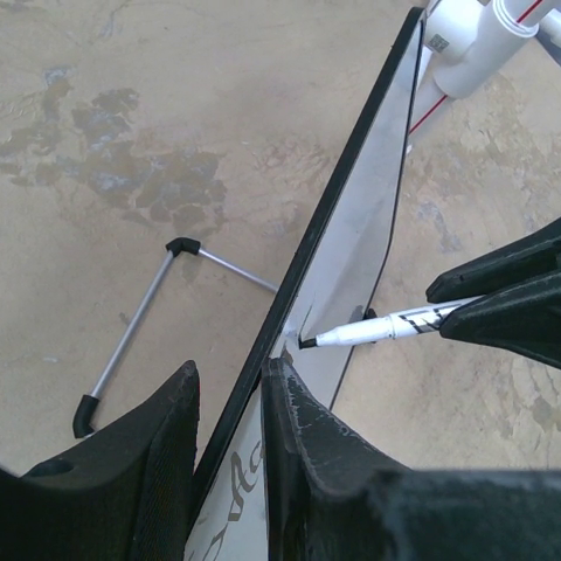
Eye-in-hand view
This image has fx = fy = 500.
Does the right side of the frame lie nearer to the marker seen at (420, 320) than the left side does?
yes

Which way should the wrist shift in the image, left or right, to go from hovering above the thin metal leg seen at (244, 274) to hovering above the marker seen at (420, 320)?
right

